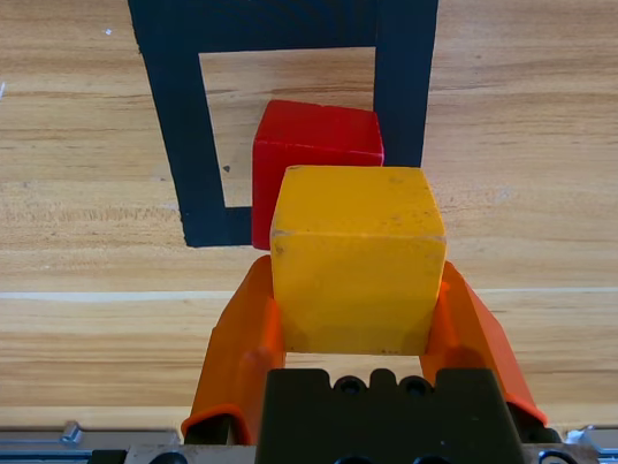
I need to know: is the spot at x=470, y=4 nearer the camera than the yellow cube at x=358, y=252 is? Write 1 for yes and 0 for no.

0

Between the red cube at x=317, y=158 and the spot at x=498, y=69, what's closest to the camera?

red cube at x=317, y=158

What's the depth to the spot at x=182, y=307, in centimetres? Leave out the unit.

23.0

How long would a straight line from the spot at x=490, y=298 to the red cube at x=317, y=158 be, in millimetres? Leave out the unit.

130

